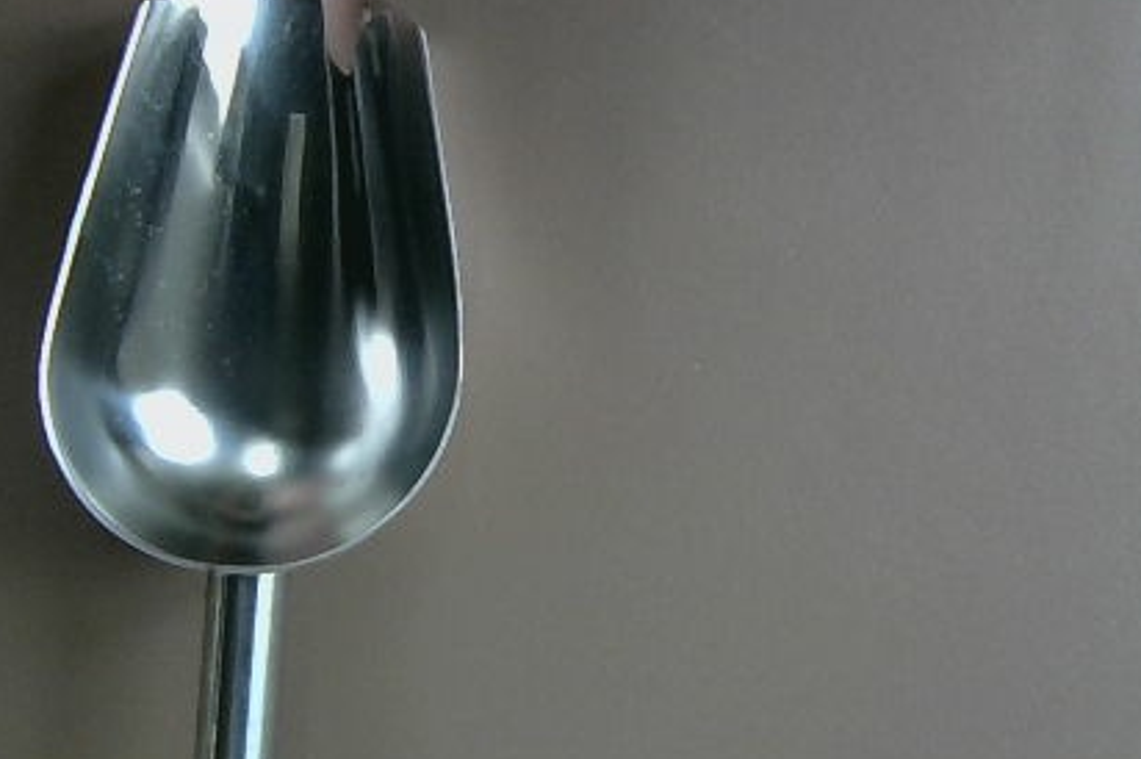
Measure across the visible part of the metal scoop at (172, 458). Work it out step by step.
Real span ≈ 8.2 cm
Endpoints: (42, 424), (390, 517)
Apparent span = sqrt((390 - 42)^2 + (517 - 424)^2) = 360 px
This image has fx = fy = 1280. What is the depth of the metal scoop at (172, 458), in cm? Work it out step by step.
Distance from the camera = focal length * real span / apparent span = 1280 * 8.2 / 360 = 29.2 cm
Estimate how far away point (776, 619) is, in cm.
35.4
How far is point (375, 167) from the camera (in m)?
0.321
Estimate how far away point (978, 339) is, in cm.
35.0
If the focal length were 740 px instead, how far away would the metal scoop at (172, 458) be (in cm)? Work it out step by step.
Distance from the camera = focal length * real span / apparent span = 740 * 8.2 / 360 = 16.9 cm
